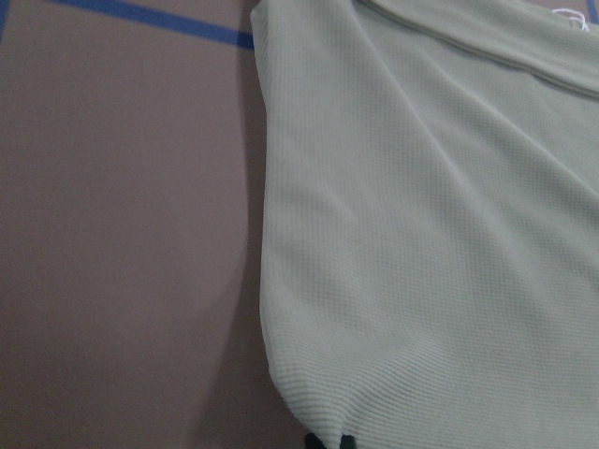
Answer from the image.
The depth at the spot at (252,97) is 8.8 in.
The camera is separated from the spot at (382,44) by 10.3 in.
The image puts the spot at (282,372) at a depth of 6.6 in.
